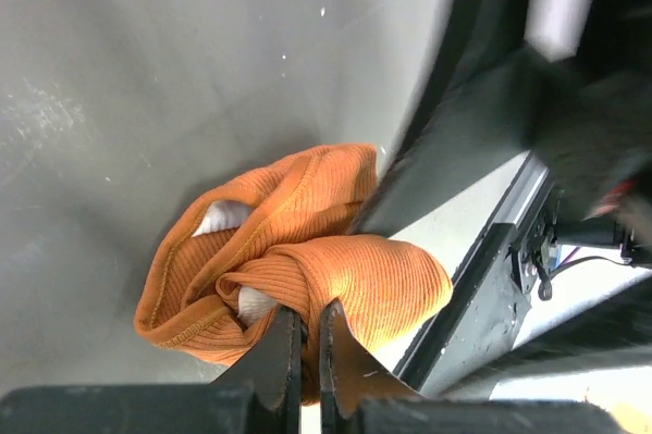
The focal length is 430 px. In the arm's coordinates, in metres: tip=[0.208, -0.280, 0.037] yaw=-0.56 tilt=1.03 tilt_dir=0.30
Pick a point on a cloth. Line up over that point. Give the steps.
Cloth: pixel (258, 245)
Spot straight below the gripper: (258, 296)
Offset right in the image ≈ -0.014 m
Offset up in the image ≈ 0.024 m
Image right, in the arm's axes = (cos(yaw), sin(yaw)) = (cos(-0.56), sin(-0.56)) = (0.847, -0.531)
Image up, in the arm's axes = (-sin(yaw), cos(yaw)) = (0.531, 0.847)
Move = offset right × image right + offset up × image up = -0.014 × (0.847, -0.531) + 0.024 × (0.531, 0.847) = (0.001, 0.028) m
Goal = tip + move = (0.208, -0.280) + (0.001, 0.028) = (0.209, -0.252) m
Length of the move = √(0.001² + 0.028²) = 0.028 m
Lined up before moving (within 0.02 m)? 0.028 ≥ 0.02, so no
